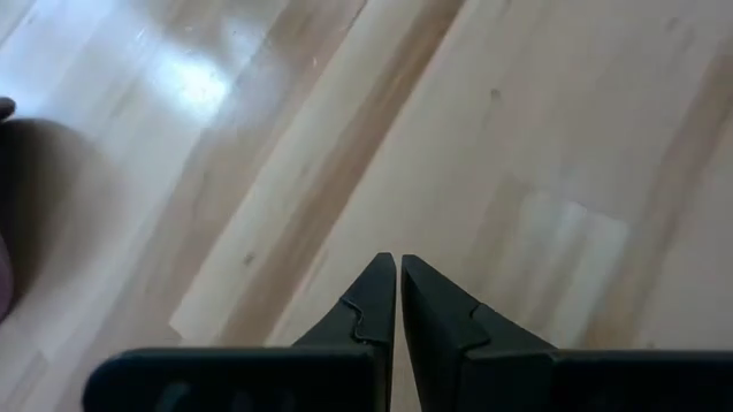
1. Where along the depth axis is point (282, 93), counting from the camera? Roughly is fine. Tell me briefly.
173 mm.
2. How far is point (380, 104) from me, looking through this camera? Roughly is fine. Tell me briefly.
Roughly 155 mm from the viewpoint.
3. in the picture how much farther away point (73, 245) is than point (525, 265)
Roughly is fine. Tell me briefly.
Something like 67 mm.
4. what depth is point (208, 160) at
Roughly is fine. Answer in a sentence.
That's 174 mm.
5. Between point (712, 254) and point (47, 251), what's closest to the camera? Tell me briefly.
Point (712, 254).
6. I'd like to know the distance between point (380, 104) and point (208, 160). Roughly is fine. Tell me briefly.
About 84 mm, straight-line.
